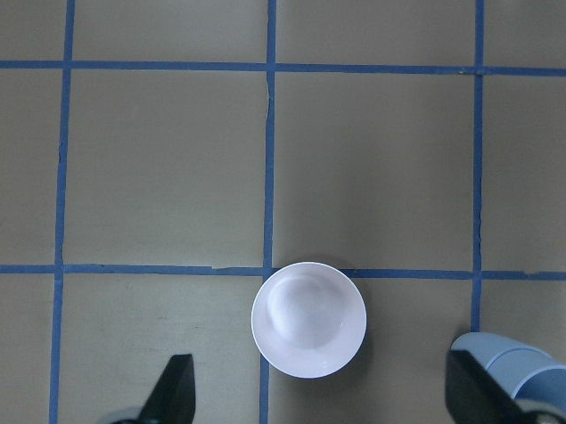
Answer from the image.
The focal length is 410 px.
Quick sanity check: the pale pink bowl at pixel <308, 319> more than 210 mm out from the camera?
yes
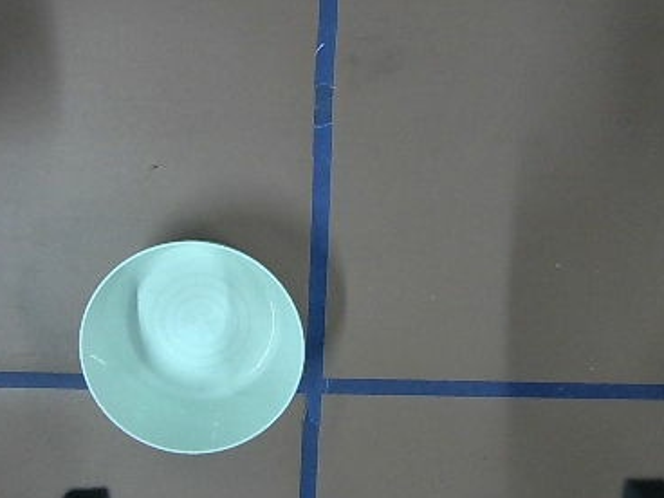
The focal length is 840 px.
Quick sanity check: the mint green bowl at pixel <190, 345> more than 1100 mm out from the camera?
no
